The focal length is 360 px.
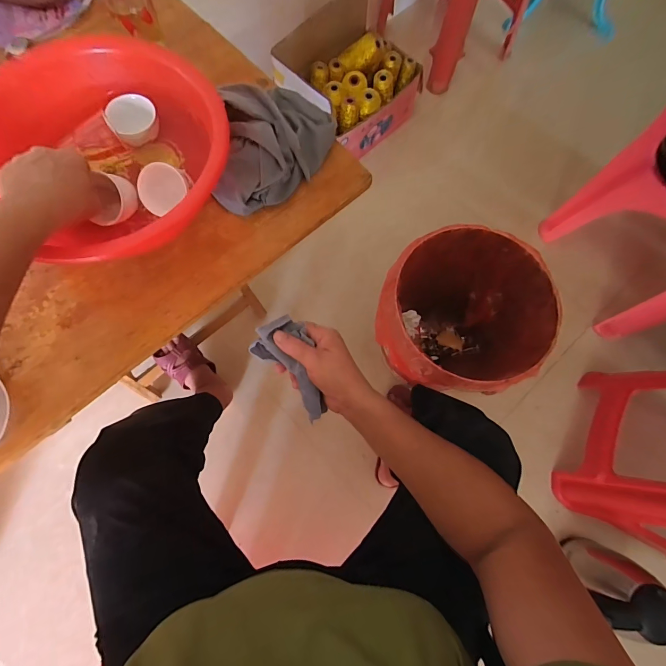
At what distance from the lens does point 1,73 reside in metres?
0.381

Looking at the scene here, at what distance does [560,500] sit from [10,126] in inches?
47.02

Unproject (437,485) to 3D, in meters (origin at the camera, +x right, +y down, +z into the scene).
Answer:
(0.103, 0.149, 0.349)

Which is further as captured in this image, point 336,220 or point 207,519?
point 336,220

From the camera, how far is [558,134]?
3.506 feet

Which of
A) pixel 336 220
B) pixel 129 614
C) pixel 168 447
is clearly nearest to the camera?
pixel 129 614

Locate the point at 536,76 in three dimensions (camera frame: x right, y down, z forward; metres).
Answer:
(0.649, -0.818, 1.133)

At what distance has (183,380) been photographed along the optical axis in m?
0.827

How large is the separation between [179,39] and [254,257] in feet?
1.141

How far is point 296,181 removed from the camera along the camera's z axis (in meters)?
0.441

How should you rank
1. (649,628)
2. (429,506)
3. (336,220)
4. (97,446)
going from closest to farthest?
(429,506) → (97,446) → (649,628) → (336,220)

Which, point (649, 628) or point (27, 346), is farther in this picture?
point (649, 628)

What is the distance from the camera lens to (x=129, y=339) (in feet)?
1.265

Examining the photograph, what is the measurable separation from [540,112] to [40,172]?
4.450 feet

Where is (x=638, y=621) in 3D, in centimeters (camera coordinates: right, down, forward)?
(52.1, 49.2, 60.6)

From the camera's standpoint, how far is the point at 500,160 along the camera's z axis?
1285 millimetres

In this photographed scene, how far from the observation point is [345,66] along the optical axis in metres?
0.978

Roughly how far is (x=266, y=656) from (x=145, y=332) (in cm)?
30.9

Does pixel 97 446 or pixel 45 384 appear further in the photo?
pixel 97 446

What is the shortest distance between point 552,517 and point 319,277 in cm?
82.9

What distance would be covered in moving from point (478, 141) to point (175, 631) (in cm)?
162.4

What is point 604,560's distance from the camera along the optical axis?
28.34 inches

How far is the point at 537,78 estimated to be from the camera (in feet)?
3.703
